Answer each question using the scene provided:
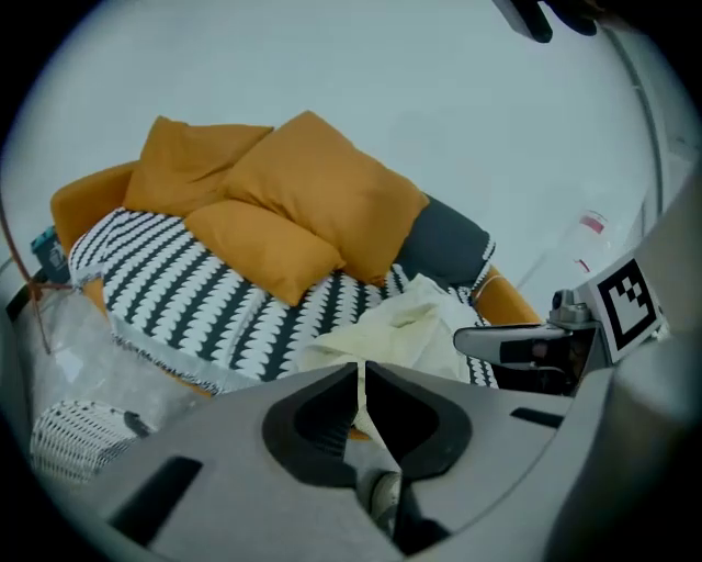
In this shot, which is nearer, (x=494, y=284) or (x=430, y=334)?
(x=430, y=334)

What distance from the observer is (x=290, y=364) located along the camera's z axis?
0.729 ft

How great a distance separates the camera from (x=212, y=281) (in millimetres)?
265

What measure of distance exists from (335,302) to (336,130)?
528 millimetres

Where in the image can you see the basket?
(71, 436)

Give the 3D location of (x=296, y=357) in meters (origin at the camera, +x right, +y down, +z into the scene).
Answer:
(-0.089, 0.117, 0.233)

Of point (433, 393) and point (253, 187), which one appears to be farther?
point (253, 187)

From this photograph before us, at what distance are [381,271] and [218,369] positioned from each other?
385 mm

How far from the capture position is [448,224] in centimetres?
60.7

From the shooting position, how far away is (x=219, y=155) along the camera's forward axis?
1.140 feet

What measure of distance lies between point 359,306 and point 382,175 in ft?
1.21

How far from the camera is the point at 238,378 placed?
183 mm

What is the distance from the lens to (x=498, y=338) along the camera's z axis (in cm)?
11.2

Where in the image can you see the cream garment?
[406, 324]

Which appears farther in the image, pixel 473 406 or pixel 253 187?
pixel 253 187

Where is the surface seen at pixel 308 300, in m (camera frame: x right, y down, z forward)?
(-0.091, 0.037, 0.318)

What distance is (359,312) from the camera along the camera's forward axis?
0.34 metres

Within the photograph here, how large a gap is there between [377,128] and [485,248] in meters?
0.68

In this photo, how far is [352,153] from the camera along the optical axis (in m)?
0.40
